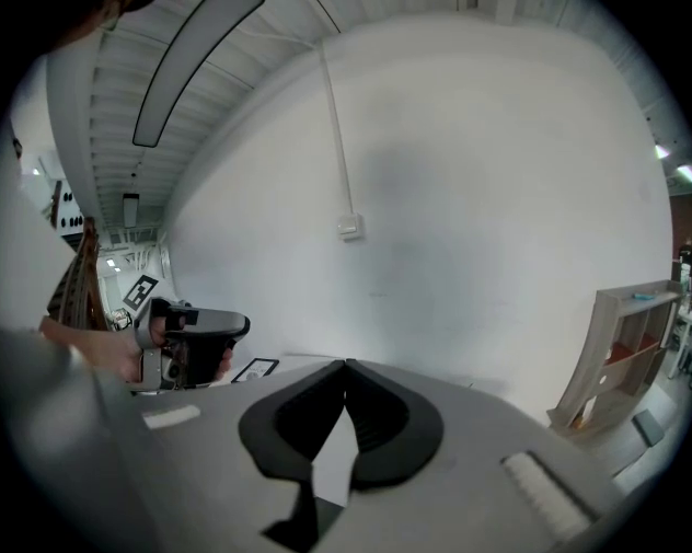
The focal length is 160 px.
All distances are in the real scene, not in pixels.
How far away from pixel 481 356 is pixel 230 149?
1.819 meters

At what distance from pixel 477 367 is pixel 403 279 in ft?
1.501

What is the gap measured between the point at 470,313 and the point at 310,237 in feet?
2.257

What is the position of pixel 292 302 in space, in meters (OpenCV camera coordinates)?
(-0.267, 0.132, 0.804)

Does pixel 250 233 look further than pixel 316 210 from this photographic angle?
Yes

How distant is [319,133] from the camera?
0.595m

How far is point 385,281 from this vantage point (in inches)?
23.47

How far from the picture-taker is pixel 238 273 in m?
0.972

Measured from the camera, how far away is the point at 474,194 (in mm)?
424

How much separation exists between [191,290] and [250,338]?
1210mm

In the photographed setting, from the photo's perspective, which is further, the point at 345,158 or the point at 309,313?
the point at 309,313

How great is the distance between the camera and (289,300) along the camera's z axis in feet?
2.661

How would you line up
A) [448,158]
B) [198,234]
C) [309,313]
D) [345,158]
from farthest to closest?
[198,234] > [309,313] > [345,158] > [448,158]

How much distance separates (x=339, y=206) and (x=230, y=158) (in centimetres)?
98.1

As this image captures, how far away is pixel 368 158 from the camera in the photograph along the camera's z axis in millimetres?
542

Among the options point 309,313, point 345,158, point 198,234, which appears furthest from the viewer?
point 198,234

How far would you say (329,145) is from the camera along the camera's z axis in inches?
23.20

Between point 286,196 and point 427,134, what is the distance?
25.44 inches

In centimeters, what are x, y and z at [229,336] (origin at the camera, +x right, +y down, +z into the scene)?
(-15.2, 7.9, 18.3)

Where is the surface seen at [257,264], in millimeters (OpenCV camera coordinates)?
(-499, -68, 872)

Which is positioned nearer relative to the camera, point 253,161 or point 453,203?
point 453,203

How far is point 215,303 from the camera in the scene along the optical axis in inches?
47.71

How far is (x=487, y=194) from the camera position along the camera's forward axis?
1.324 ft
